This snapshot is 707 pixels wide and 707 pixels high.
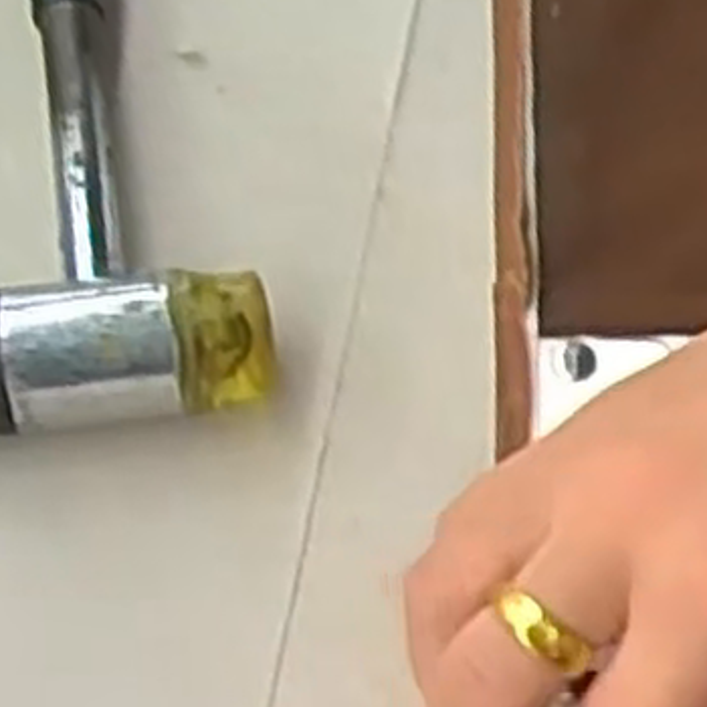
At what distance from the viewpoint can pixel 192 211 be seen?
349mm

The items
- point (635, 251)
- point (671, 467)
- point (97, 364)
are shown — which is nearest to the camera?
point (671, 467)

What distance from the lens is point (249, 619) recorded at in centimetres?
30.7

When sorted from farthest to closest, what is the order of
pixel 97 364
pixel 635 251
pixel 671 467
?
pixel 635 251, pixel 97 364, pixel 671 467

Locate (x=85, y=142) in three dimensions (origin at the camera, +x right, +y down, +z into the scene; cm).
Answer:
(-5.7, -4.5, 33.7)

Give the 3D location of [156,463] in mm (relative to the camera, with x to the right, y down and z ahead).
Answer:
(-40, 22, 319)

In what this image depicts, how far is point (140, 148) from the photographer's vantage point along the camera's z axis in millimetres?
353

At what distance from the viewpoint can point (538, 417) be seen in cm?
32.7

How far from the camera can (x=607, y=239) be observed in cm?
34.3

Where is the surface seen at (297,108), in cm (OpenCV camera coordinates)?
(-1.3, -5.8, 37.1)

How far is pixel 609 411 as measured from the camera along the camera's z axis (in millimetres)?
273

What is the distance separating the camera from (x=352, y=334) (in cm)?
34.1

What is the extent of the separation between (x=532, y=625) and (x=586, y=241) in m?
0.124

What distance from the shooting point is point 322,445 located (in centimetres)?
32.5

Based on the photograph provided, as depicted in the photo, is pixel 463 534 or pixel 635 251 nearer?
pixel 463 534

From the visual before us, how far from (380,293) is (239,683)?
9.4 centimetres

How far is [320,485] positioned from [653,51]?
13.6 cm

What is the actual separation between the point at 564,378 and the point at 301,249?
6.6 cm

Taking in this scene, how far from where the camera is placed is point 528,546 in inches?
10.05

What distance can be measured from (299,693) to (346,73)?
154 millimetres

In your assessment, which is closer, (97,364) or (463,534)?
(463,534)

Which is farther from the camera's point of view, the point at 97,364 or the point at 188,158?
the point at 188,158
